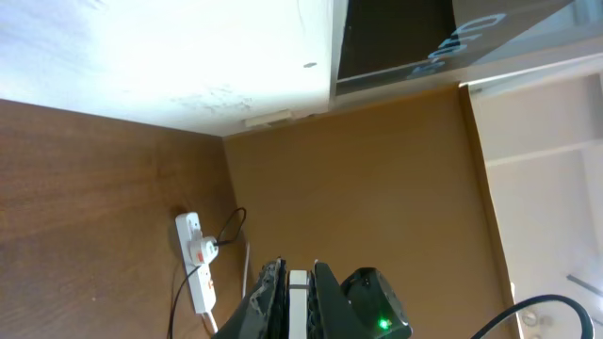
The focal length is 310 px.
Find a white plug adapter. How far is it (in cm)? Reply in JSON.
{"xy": [193, 240], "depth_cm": 62.7}
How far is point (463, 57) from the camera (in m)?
0.833
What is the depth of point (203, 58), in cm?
34.0
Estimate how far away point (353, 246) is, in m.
0.977
